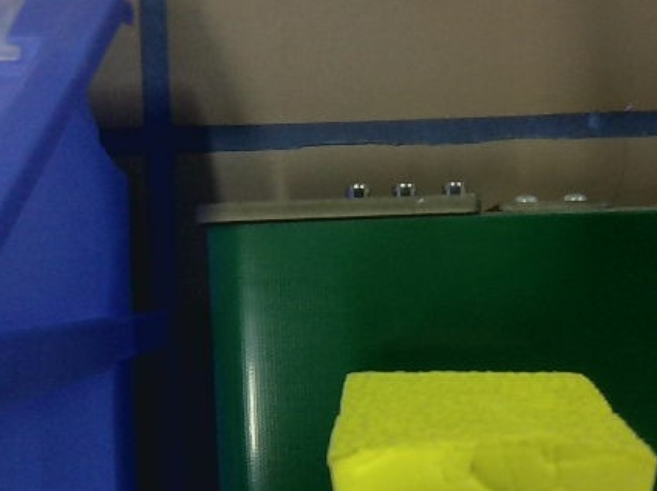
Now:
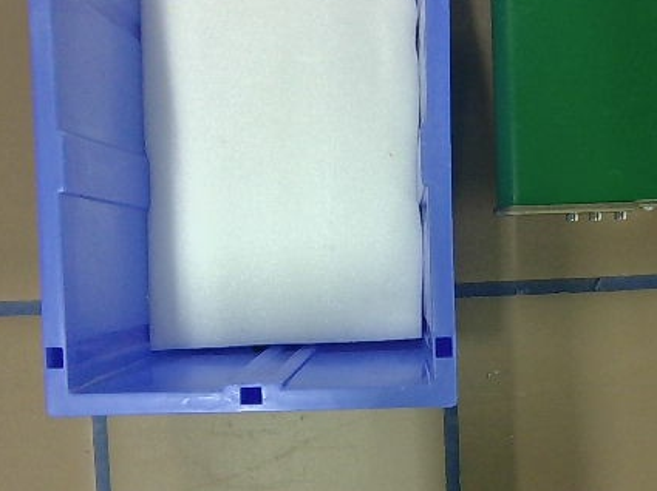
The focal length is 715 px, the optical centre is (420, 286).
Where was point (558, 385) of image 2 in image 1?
out of view
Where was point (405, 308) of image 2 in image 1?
out of view
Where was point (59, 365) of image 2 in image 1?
out of view
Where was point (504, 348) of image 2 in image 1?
out of view
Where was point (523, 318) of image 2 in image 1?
out of view
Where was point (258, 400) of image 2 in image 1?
out of view
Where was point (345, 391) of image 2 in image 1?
out of view
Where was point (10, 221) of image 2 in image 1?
out of view
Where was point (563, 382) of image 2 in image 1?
out of view
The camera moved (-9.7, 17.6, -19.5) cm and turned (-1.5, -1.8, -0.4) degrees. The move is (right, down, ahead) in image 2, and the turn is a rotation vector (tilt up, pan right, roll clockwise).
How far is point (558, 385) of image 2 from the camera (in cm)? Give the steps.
Same point in image 1: out of view, so can't triangulate
Depth ≈ 53.9 cm
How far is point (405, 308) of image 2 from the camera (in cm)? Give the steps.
Same point in image 1: out of view, so can't triangulate
Depth ≈ 47.2 cm
